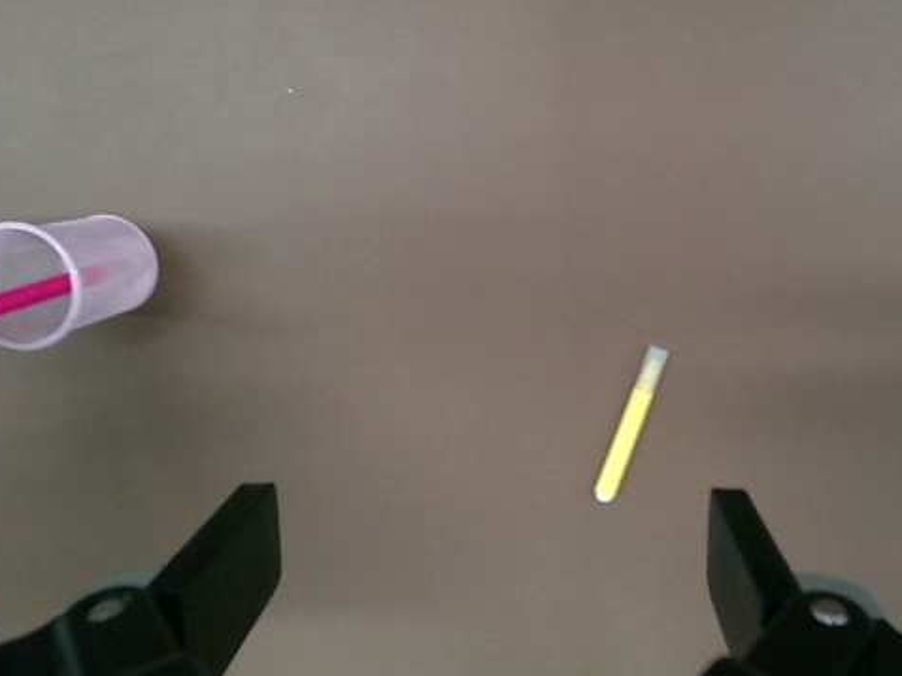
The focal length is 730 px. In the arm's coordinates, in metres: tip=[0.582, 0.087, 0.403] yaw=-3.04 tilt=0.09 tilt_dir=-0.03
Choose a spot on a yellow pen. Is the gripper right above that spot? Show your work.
Yellow pen: pixel (627, 435)
Where the gripper would land: (580, 264)
Offset right in the image ≈ 0.036 m
Offset up in the image ≈ -0.135 m
Image right, in the arm's axes = (cos(yaw), sin(yaw)) = (cos(-3.04), sin(-3.04)) = (-0.995, -0.101)
Image up, in the arm's axes = (-sin(yaw), cos(yaw)) = (0.101, -0.995)
Move = offset right × image right + offset up × image up = 0.036 × (-0.995, -0.101) + (-0.135) × (0.101, -0.995) = (-0.049, 0.131) m
Target = tip + move = (0.582, 0.087) + (-0.049, 0.131) = (0.533, 0.218) m
Distance to move = √((-0.049)² + 0.131²) = 0.140 m
Lined up (within 0.02 m)? 0.140 ≥ 0.02, so no
